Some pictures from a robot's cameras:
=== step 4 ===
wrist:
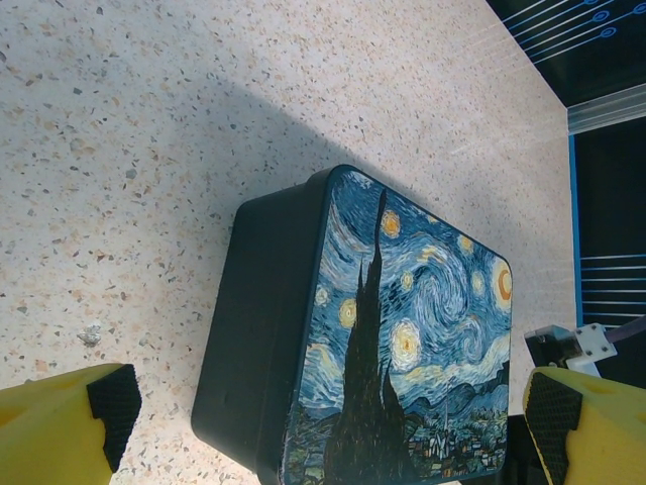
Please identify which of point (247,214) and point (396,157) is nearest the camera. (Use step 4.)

Point (247,214)

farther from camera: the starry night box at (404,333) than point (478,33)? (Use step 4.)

No

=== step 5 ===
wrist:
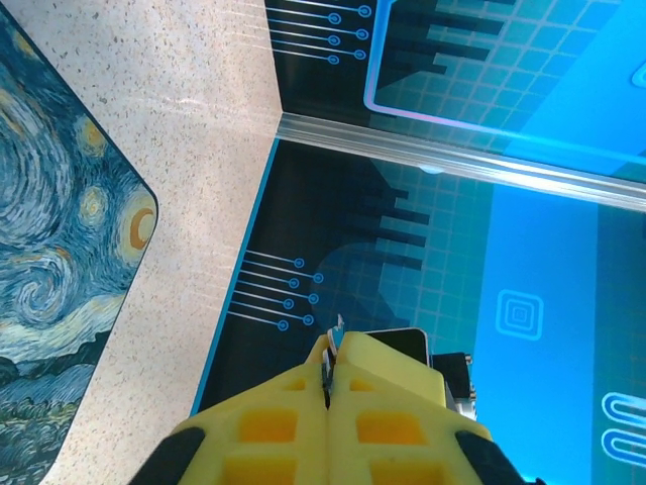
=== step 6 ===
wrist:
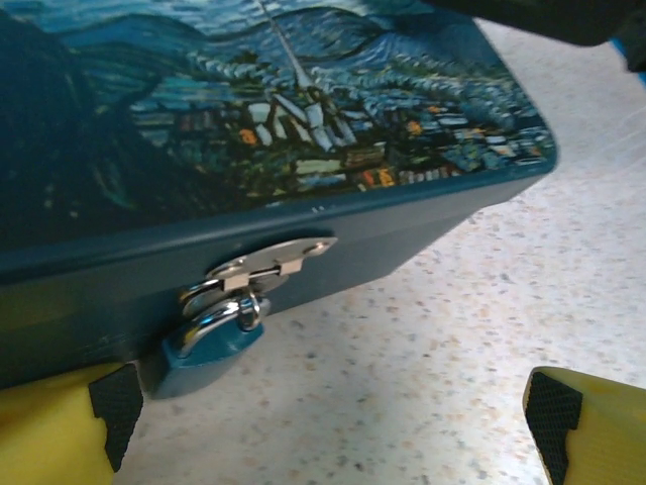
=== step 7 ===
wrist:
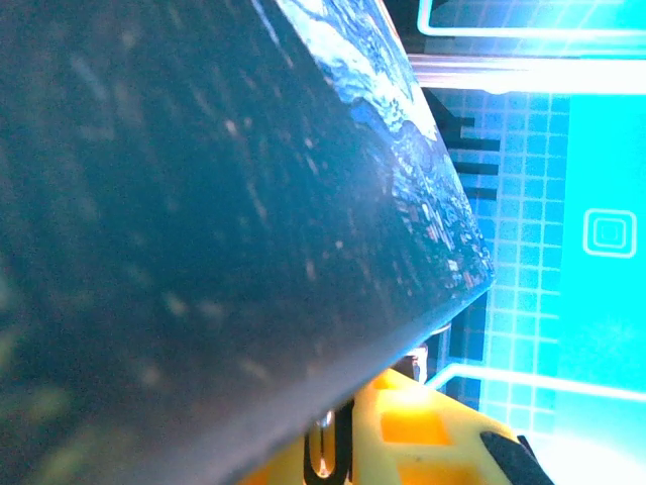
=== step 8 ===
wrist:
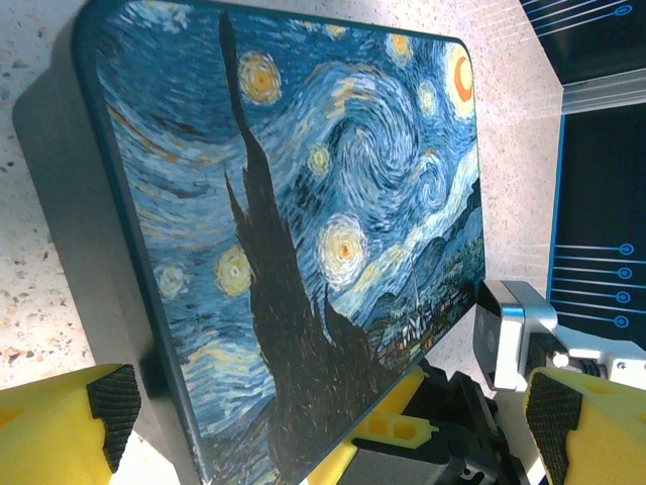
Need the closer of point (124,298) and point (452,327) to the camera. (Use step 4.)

Point (124,298)

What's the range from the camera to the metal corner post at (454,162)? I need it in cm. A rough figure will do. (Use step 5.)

Roughly 72 cm

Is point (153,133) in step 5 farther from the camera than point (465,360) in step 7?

No

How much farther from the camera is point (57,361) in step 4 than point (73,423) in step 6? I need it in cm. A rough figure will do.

8 cm

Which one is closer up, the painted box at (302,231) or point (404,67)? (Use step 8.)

The painted box at (302,231)

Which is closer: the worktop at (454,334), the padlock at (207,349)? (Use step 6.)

The padlock

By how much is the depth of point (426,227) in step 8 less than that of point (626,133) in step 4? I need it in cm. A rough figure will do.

49 cm

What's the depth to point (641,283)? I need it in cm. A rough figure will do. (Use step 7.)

Roughly 60 cm

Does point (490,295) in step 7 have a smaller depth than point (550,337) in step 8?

No

